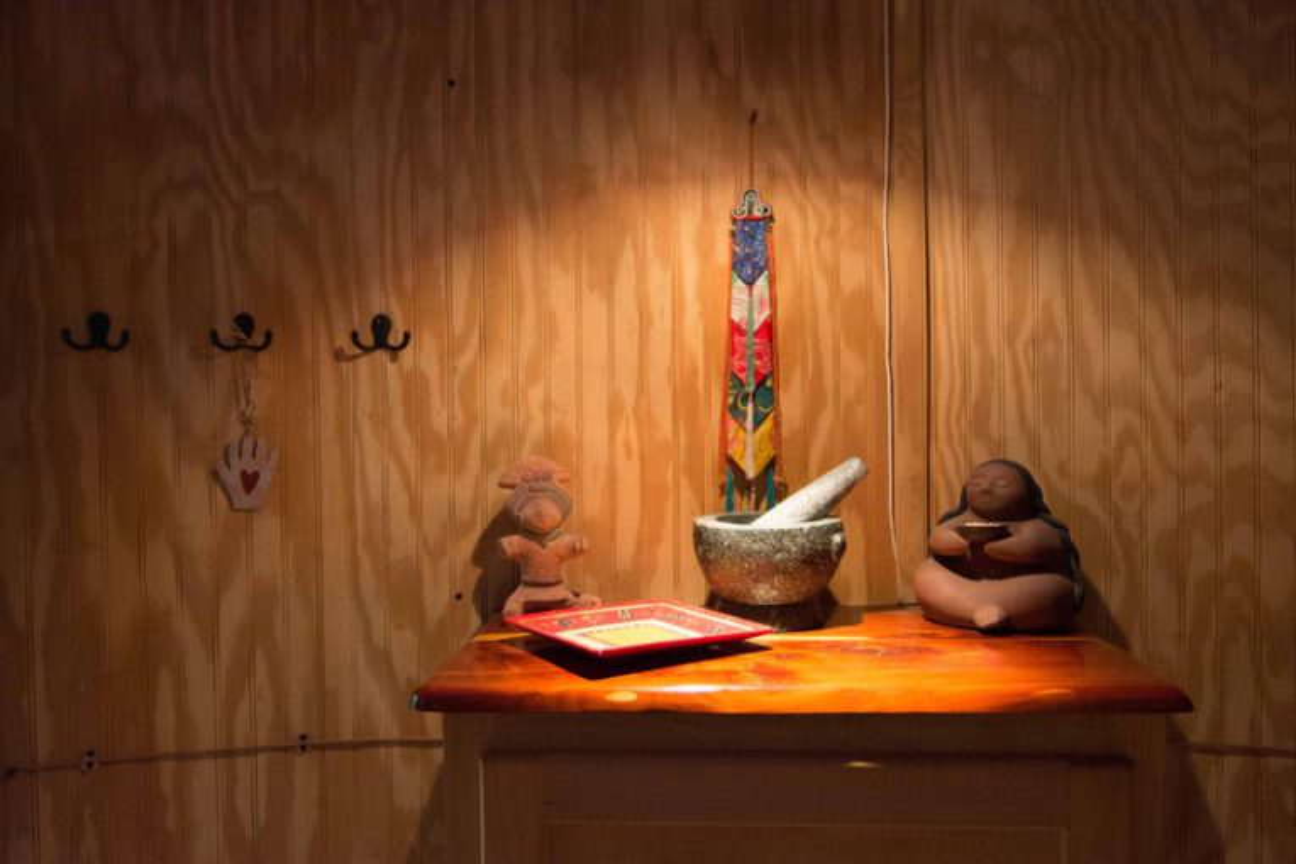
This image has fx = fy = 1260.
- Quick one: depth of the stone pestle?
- about 5.0 feet
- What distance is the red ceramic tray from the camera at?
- about 4.7 feet
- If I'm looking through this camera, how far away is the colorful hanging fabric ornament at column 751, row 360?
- about 5.4 feet
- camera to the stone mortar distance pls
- about 4.8 feet
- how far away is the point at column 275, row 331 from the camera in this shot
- about 5.5 feet
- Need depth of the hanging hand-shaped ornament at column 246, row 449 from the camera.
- about 5.5 feet
